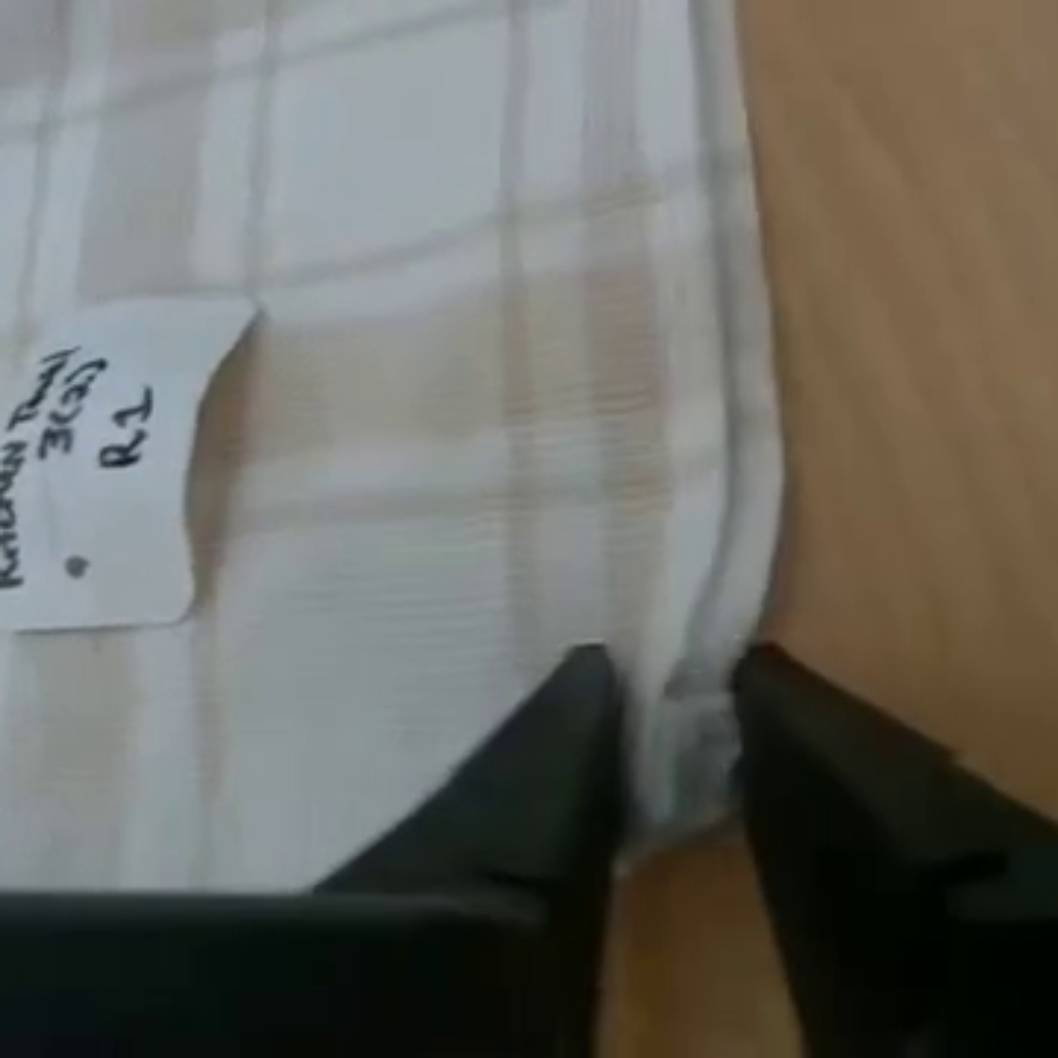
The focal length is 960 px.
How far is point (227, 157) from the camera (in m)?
0.14
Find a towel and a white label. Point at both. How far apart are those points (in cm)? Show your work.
Towel: pixel (436, 171), depth: about 12.8 cm
White label: pixel (77, 542), depth: about 12.2 cm
Offset in the image plane: about 6.7 cm
Depth offset = 12.8 - 12.2 = 0.6 cm
Total distance = sqrt(offset in the image plane^2 + depth offset^2) = sqrt(6.7^2 + 0.6^2) = 6.7 cm
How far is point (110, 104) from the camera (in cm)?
14.5
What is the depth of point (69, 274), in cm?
13.9
